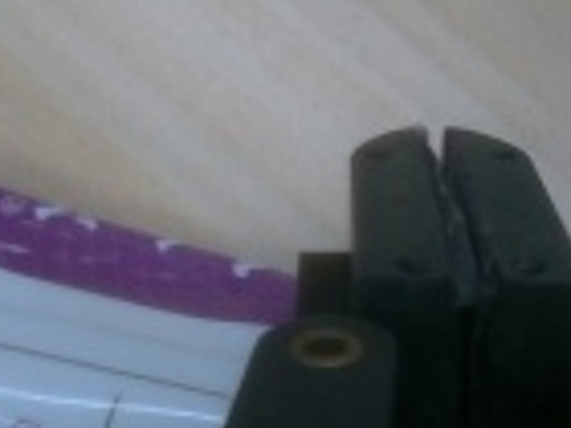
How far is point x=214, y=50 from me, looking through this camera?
14.6 cm

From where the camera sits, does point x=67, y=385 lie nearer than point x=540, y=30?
yes

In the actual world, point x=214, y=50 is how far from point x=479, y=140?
6.0 cm

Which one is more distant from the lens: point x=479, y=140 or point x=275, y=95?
point x=275, y=95

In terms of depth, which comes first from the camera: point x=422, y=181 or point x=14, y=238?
point x=422, y=181

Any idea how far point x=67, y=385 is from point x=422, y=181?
4.7 cm

